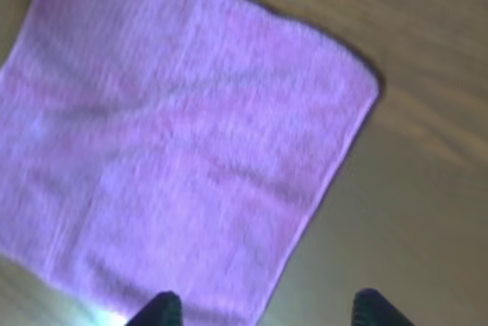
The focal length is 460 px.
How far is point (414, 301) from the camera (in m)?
0.34
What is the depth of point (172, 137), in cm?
36.9
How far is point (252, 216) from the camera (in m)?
0.36
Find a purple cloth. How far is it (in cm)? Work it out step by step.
Pixel: (158, 140)
Endpoints: (1, 67), (308, 220)
Span in the image = sqrt((308 - 1)**2 + (220 - 67)**2) = 343 px
Physical span ~ 30.0 cm
Distance from the camera = focal length * physical span / span in the image = 460 * 30.0 / 343 = 40.2 cm
